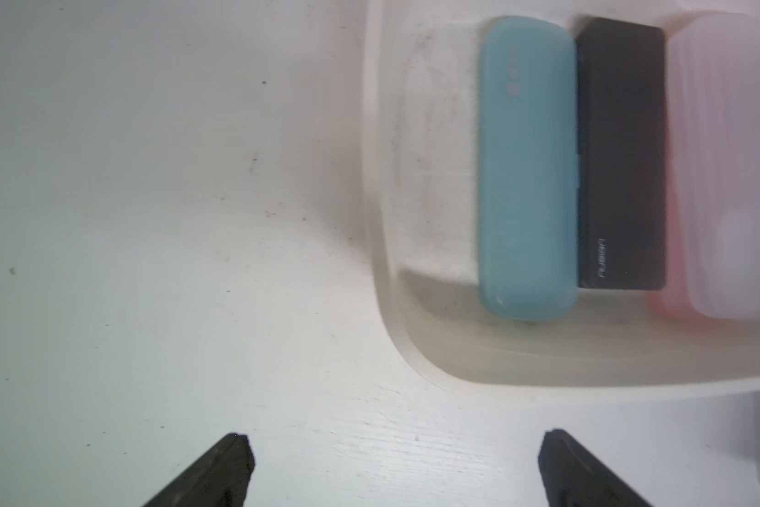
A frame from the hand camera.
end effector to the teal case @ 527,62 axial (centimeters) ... 22.4
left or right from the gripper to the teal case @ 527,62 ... right
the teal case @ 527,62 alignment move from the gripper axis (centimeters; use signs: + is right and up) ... (10.1, 11.6)
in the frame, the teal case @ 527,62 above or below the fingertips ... above
